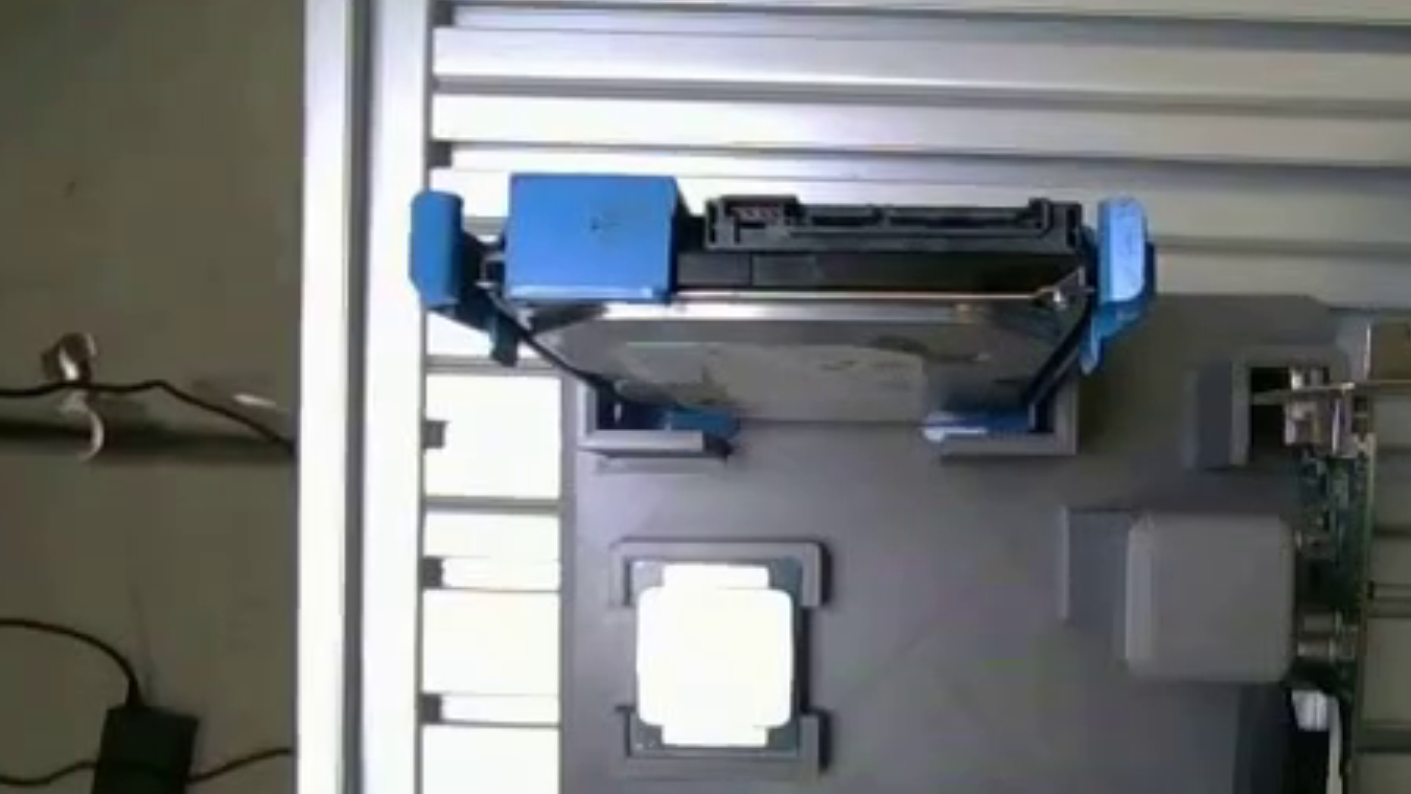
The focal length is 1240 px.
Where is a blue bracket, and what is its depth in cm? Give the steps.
Position in the image: (587, 240)
Edges: (503, 238), (678, 238)
Size in pixels = 678 - 503 = 175 px
Real size ≈ 2.8 cm
Depth = focal length · real size / size in pixels = 1240 · 2.8 / 175 = 19.8 cm
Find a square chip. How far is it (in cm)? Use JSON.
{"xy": [725, 663], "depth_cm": 33.6}
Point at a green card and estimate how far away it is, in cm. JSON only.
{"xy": [1334, 538], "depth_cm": 27.8}
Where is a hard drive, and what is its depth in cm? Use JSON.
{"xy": [804, 343], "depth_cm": 22.1}
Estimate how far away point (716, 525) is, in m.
0.347
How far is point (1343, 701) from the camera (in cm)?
27.4
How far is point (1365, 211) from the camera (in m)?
0.350
